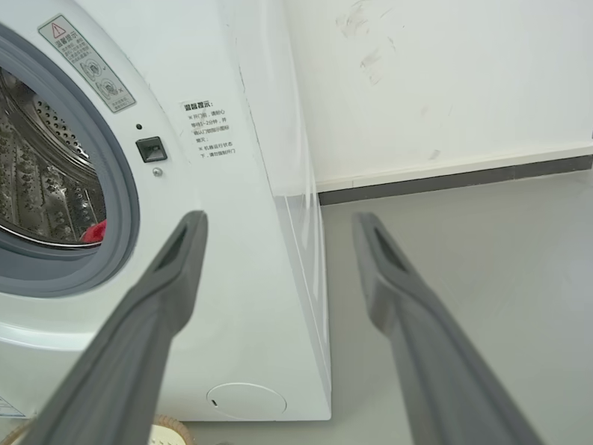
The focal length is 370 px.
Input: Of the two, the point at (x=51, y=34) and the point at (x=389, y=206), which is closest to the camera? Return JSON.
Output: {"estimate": "point at (x=51, y=34)"}
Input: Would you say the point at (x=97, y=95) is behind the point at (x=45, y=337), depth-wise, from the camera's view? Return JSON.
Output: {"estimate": false}
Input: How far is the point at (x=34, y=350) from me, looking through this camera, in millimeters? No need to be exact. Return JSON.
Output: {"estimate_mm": 483}
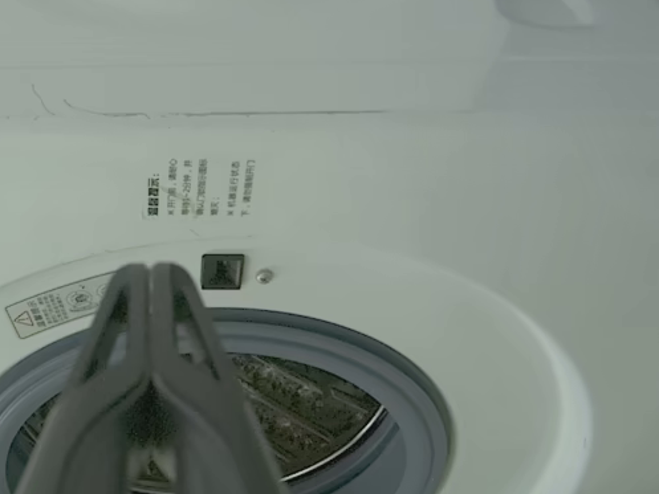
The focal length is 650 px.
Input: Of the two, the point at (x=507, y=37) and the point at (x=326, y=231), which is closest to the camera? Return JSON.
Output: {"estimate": "point at (x=326, y=231)"}
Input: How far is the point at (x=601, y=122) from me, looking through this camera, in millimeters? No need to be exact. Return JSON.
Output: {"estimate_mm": 312}
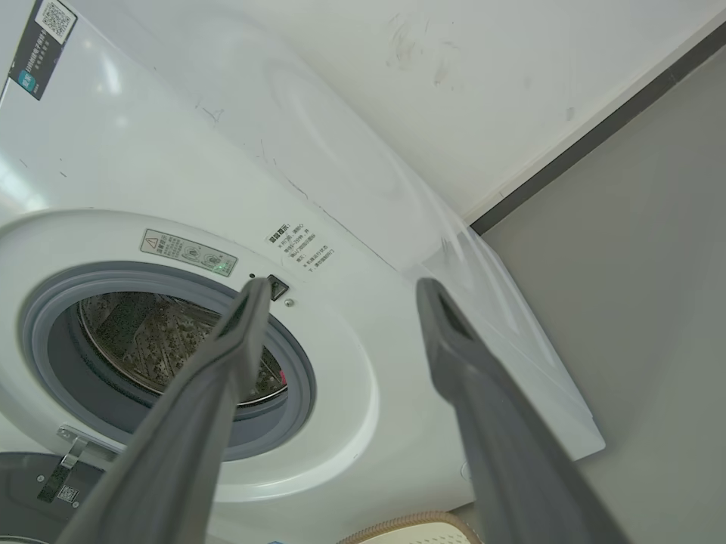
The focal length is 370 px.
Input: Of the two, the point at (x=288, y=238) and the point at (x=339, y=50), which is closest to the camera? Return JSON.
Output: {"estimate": "point at (x=288, y=238)"}
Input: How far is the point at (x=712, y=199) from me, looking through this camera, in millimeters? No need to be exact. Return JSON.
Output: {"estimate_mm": 587}
